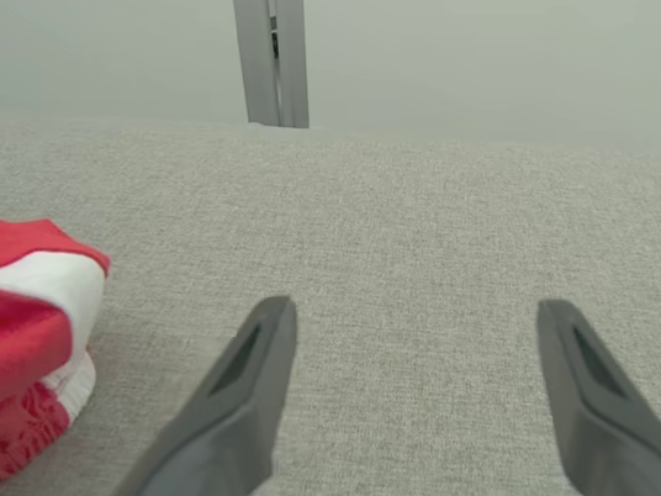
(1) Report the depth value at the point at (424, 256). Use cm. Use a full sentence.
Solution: The camera is separated from the point at (424, 256) by 29.0 centimeters.
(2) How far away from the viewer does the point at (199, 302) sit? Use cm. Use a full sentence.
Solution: The distance between the lens and the point at (199, 302) is 26.5 centimeters.
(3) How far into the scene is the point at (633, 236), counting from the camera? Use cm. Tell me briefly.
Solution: The depth at the point at (633, 236) is 30.5 centimeters.
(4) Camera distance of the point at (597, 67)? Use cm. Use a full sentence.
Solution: Looking through the camera, the point at (597, 67) is about 66.1 centimeters away.
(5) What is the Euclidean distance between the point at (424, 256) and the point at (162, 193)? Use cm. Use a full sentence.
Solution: Between the point at (424, 256) and the point at (162, 193), the distance is 15.0 centimeters.
